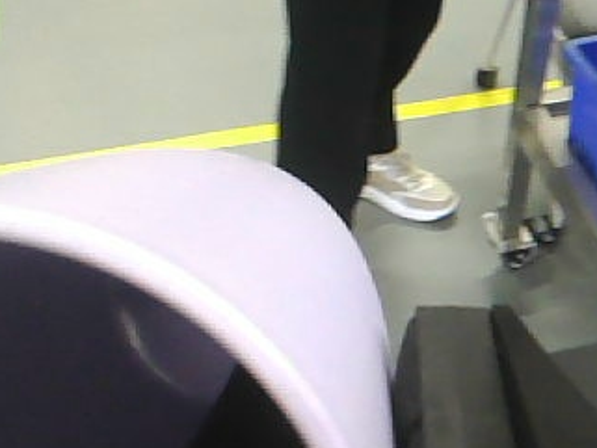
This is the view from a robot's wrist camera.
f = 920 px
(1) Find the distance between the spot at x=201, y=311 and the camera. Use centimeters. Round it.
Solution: 9
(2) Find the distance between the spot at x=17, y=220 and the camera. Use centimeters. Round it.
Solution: 9
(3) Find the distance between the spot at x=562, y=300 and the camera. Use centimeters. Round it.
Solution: 165
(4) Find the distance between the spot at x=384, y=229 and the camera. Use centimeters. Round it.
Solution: 179
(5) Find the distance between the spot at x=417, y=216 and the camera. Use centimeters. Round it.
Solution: 179
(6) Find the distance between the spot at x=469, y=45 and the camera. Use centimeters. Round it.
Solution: 228
